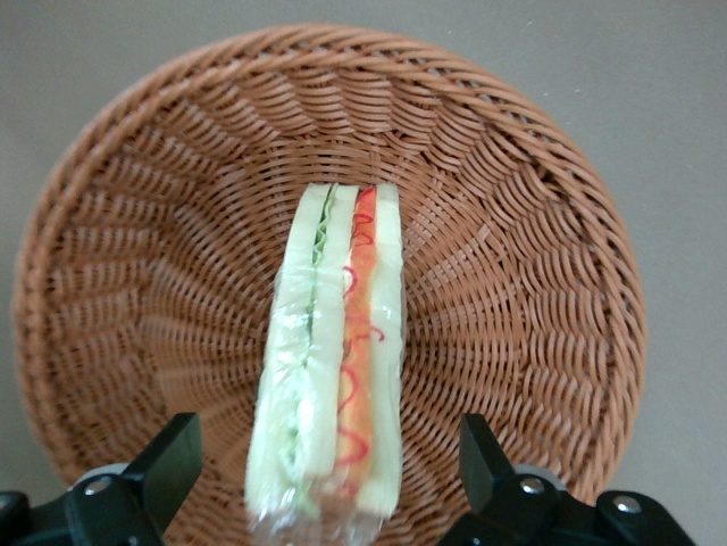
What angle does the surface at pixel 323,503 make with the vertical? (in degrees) 69
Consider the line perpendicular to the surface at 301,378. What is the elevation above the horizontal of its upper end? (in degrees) 40
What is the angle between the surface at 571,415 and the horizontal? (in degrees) 53
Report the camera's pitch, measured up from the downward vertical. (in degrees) 10
